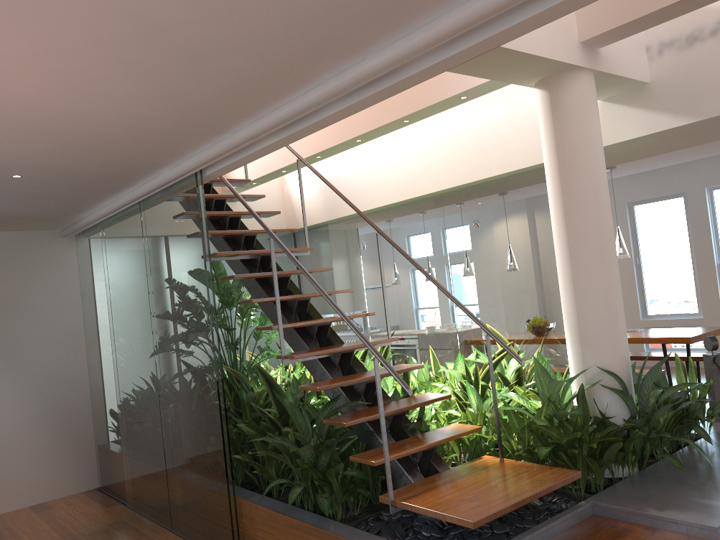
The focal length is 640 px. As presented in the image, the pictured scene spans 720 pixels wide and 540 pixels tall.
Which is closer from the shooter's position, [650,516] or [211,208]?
[650,516]

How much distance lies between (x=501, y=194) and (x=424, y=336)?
1.53 meters

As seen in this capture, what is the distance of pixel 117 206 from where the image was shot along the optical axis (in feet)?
14.8

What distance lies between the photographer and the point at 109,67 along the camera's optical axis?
2.18 meters

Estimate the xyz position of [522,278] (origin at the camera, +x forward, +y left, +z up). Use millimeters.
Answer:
(4961, -1270, -64)

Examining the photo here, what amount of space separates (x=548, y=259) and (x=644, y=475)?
184cm

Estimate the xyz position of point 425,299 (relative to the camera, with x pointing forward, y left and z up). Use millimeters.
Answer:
(5811, -596, -265)

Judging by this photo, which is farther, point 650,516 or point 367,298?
point 367,298

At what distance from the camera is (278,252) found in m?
4.42

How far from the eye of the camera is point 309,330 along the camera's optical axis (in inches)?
155

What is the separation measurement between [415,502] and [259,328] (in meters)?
1.42

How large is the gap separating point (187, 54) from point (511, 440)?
100 inches

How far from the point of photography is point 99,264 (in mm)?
5329

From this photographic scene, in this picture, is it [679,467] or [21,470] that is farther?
[21,470]

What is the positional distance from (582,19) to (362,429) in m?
2.52

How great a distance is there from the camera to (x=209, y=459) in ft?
12.5

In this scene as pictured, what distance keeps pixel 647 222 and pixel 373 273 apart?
15.5 ft

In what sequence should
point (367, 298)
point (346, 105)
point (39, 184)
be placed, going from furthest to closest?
point (367, 298)
point (39, 184)
point (346, 105)

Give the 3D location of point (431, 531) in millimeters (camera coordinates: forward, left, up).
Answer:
(2922, -329, -1200)

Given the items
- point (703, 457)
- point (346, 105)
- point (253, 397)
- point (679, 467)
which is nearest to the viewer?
point (346, 105)

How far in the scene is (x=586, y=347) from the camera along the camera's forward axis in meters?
3.49

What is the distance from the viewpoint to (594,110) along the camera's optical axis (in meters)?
3.54

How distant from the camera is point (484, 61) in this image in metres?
3.21
